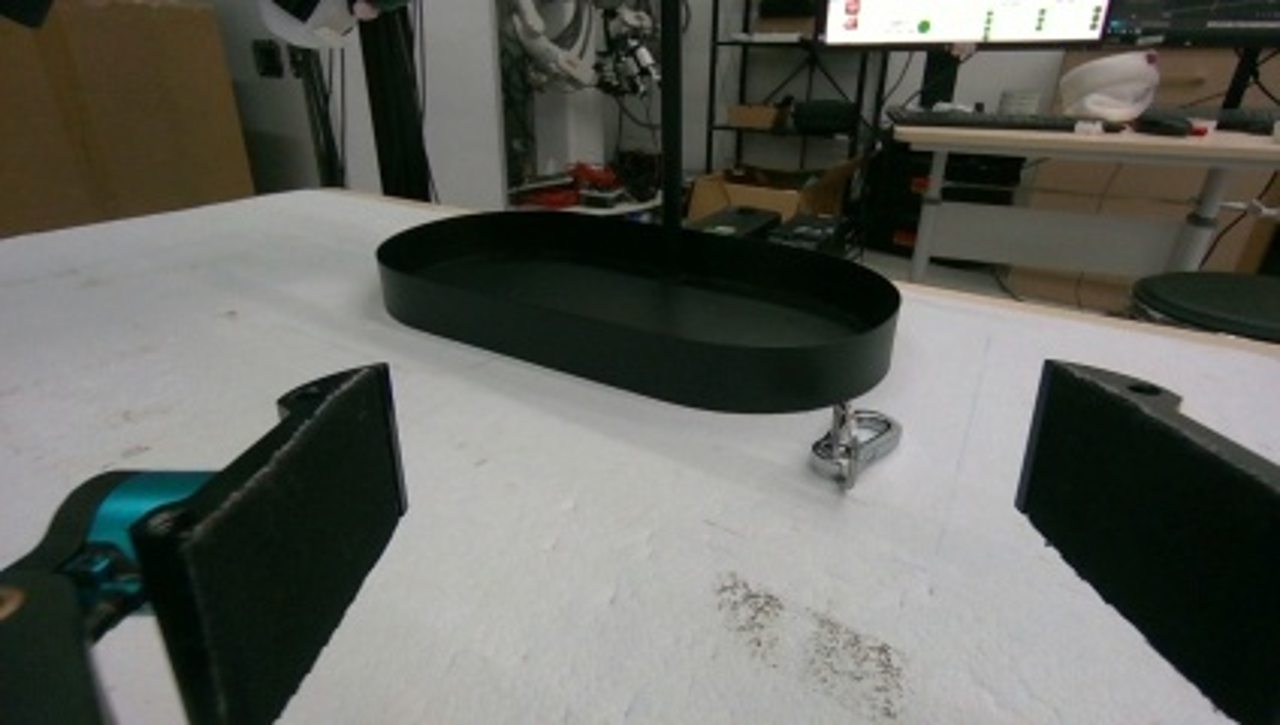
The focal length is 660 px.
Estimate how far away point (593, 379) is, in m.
0.290
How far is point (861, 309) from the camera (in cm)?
34.5
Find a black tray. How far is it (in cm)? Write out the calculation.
Pixel: (723, 324)
Edges: (381, 270), (888, 349)
Apparent size = √((888 - 381)² + (349 - 270)²) = 513 px
Real size ≈ 25.1 cm
Depth = focal length · real size / apparent size = 660 · 25.1 / 513 = 32.3 cm
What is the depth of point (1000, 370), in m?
0.304
